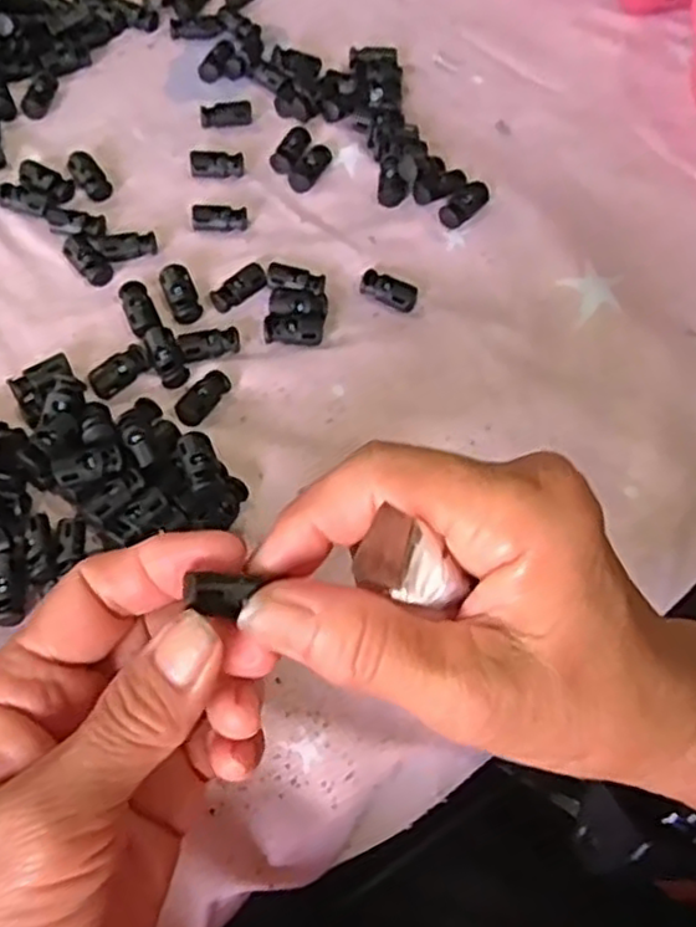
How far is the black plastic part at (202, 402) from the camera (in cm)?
35.4
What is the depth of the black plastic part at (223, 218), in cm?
40.6
